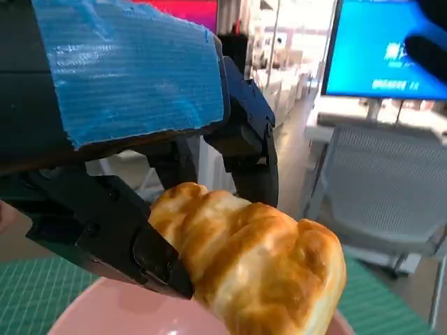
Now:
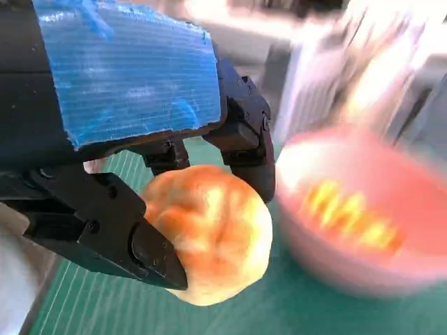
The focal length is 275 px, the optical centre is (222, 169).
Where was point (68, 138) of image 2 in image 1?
on the gripper
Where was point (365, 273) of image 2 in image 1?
out of view
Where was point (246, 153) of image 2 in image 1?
moved
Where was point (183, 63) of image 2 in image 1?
moved
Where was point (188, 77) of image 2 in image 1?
moved
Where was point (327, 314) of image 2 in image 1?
out of view
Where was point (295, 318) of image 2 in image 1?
out of view
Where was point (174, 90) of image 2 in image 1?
moved
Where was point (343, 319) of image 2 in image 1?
out of view
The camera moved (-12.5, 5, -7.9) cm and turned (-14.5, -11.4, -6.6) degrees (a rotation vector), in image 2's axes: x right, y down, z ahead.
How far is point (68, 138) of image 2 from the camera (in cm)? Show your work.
In image 1: it moves with the camera, so can't triangulate
Depth ~ 5.3 cm
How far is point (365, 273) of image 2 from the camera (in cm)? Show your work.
In image 1: out of view, so can't triangulate
Depth ~ 21.7 cm
